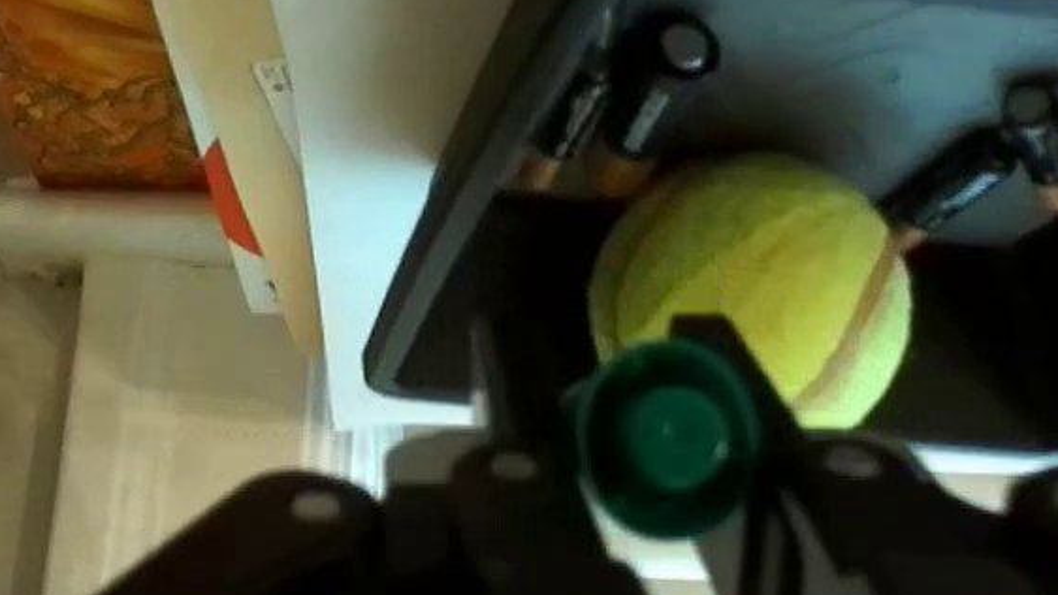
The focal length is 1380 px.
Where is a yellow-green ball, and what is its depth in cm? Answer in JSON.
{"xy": [772, 272], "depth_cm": 26.2}
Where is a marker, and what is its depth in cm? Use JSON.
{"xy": [671, 441], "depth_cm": 14.3}
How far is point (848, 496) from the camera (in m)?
0.122
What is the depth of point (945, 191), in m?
0.289
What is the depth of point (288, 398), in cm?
45.2
